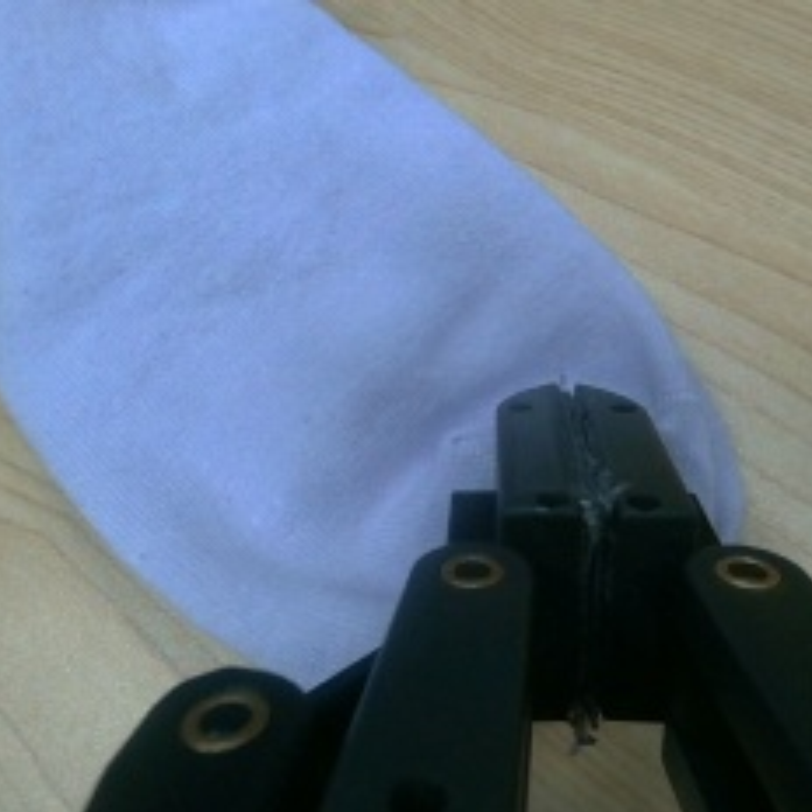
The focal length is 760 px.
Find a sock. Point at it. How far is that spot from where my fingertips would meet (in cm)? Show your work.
Where the fingertips would meet: at (549, 463), depth ≈ 11.2 cm
Sock: at (250, 267), depth ≈ 10.8 cm
Ahead = object depth - fingertip depth = 10.8 - 11.2 = -0.4 cm
Right of the fingertips ≈ -4.3 cm
Down from the fingertips ≈ -2.8 cm
Total distance = sqrt(ahead^2 + right^2 + down^2) = sqrt((-0.4)^2 + (-4.3)^2 + (-2.8)^2) = 5.1 cm
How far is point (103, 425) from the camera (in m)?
0.100
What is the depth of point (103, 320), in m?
0.115
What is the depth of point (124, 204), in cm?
12.9
